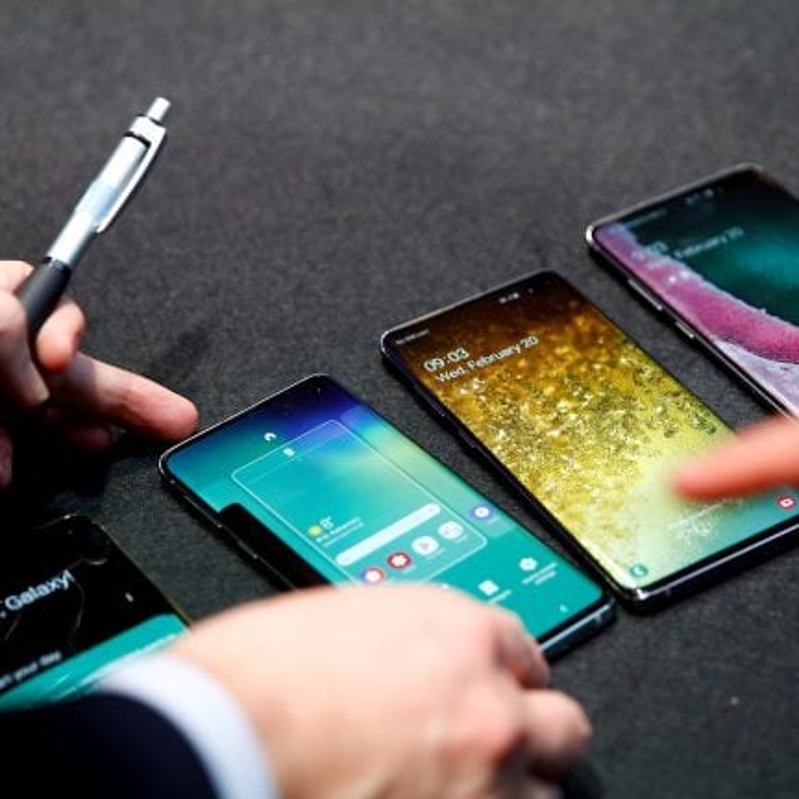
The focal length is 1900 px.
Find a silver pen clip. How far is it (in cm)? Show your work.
Pixel: (139, 169)
Edges: (100, 232), (165, 98)
Size in pixels = sqrt((165 - 100)**2 + (232 - 98)**2) = 149 px
True size ~ 5.2 cm
Distance from the camera = focal length * true size / size in pixels = 1900 * 5.2 / 149 = 66.3 cm
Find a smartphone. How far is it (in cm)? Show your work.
Pixel: (370, 511)
Edges: (193, 437), (614, 611)
Size in pixels = sqrt((614 - 193)**2 + (611 - 437)**2) = 456 px
True size ~ 15.4 cm
Distance from the camera = focal length * true size / size in pixels = 1900 * 15.4 / 456 = 64.2 cm
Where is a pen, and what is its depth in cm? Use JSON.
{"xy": [78, 235], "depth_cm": 65.3}
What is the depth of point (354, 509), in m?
0.640
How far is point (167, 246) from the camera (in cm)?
75.2
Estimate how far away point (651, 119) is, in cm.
81.7
